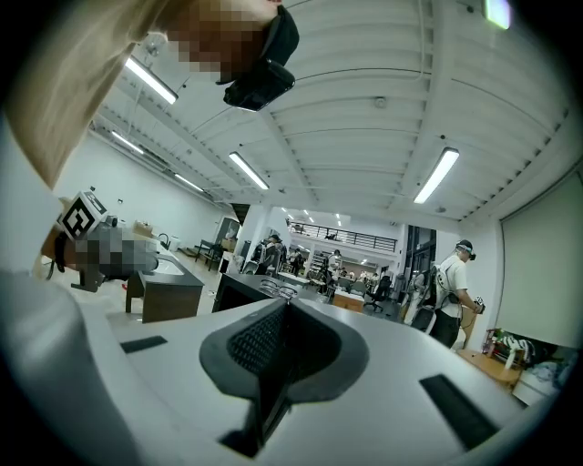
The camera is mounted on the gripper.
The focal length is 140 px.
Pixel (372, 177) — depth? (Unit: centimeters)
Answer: 244.8 cm
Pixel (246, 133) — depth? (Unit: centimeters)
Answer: 217.6 cm
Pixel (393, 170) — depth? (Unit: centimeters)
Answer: 206.1 cm
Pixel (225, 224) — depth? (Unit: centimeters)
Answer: 425.2 cm
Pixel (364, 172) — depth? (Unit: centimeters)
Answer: 240.7 cm
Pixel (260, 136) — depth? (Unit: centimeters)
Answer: 222.2 cm
